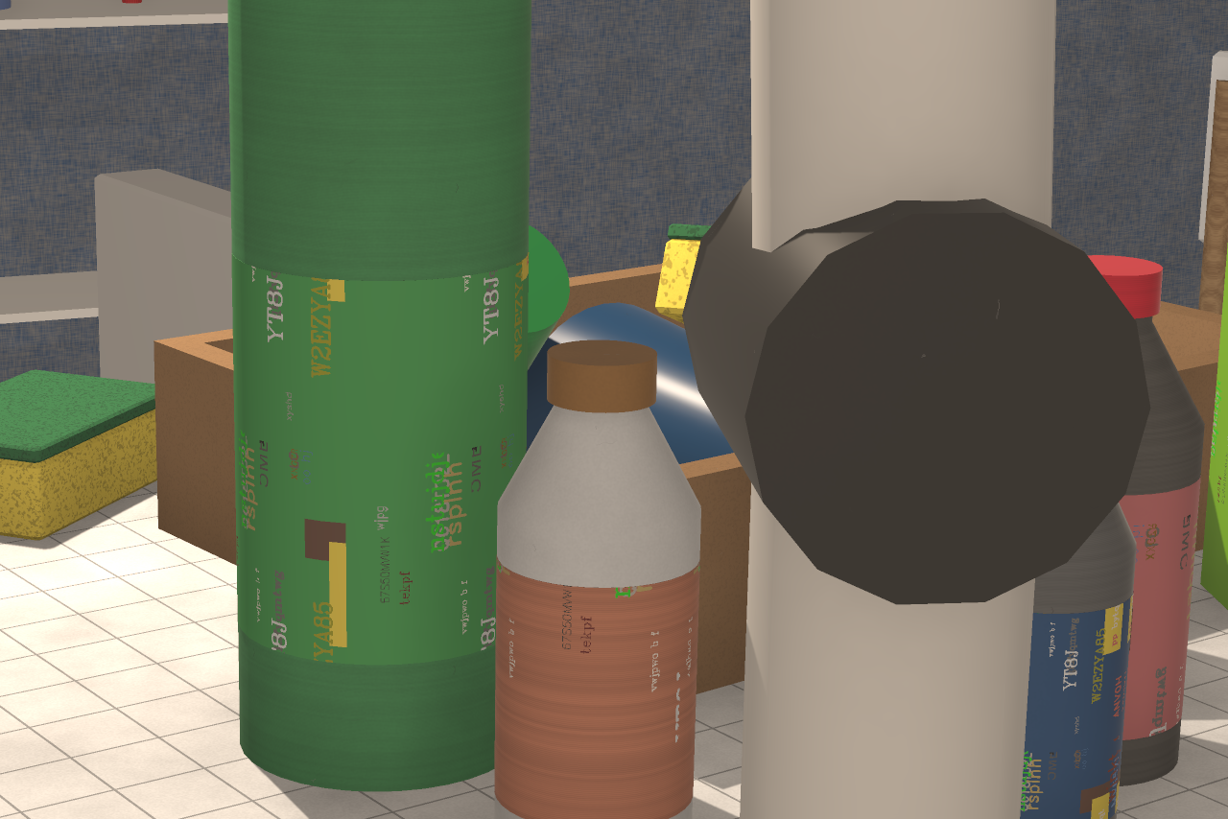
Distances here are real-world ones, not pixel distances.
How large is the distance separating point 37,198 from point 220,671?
236.9 cm

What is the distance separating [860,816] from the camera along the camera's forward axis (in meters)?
0.59

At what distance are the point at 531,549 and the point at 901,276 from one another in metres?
0.20

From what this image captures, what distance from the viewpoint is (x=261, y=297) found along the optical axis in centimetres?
77.2

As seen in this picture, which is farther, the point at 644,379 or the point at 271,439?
the point at 271,439

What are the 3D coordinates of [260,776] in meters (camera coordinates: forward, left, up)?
(0.806, 0.106, -0.110)

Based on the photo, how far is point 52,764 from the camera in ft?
2.66

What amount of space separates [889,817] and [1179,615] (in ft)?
0.80

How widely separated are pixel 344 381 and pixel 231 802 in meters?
0.13

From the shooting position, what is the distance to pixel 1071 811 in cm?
73.9

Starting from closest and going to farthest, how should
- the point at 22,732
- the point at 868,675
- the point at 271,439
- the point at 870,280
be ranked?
the point at 870,280 < the point at 868,675 < the point at 271,439 < the point at 22,732

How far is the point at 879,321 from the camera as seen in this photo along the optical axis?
548mm

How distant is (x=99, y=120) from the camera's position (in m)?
3.18

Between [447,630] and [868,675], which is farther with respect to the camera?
[447,630]

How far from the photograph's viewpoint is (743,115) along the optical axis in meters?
3.53

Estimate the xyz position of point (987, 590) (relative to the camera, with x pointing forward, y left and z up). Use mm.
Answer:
(566, -79, -38)

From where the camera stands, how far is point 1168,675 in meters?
0.81
